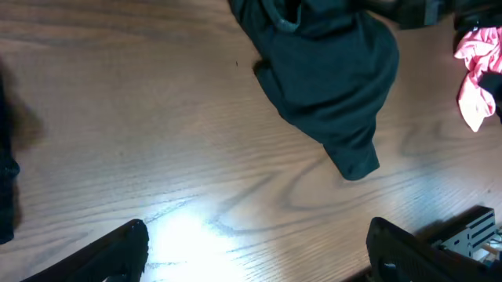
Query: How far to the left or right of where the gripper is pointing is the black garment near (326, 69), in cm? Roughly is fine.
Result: Looks like 9 cm to the right.
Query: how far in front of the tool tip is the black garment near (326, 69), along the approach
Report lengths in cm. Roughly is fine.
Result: 25 cm in the pointing direction.
